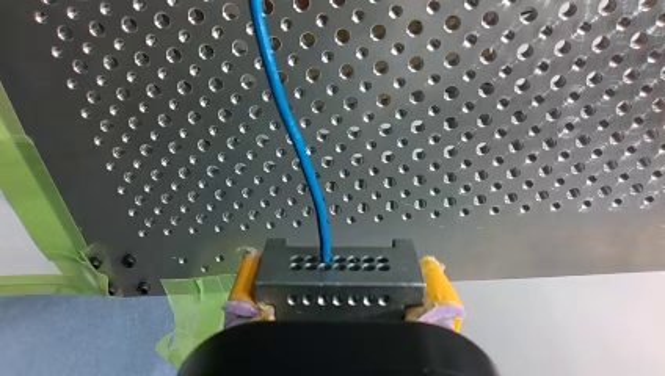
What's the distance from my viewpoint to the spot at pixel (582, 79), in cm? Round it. The camera is 27 cm from the spot at pixel (582, 79).
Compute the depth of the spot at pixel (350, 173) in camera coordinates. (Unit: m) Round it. About 0.32 m.
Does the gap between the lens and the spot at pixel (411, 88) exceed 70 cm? no
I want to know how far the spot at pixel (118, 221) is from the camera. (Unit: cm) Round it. Roughly 36 cm from the viewpoint.
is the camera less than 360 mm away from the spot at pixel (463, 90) yes
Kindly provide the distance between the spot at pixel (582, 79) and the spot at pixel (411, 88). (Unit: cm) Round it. Around 10 cm, point to point.
